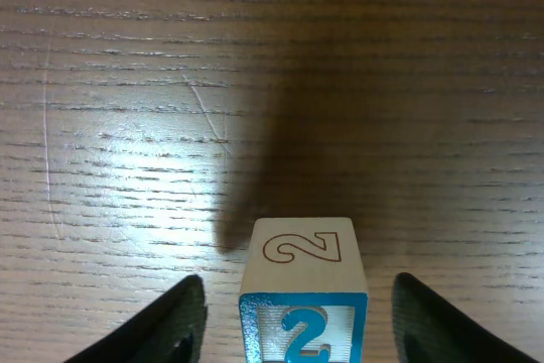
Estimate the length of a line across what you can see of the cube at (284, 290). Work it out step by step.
True size ≈ 2.8 cm
Endpoints: (240, 290), (367, 290)
Apparent size = 367 - 240 = 127 px
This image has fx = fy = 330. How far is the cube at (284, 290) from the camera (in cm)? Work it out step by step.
Distance = focal length · true size / apparent size = 330 · 2.8 / 127 = 7.3 cm
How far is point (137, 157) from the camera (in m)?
0.091
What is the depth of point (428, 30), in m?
0.075
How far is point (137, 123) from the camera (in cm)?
8.7
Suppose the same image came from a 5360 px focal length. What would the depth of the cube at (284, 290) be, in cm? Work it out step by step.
Distance = focal length · true size / apparent size = 5360 · 2.8 / 127 = 118.2 cm
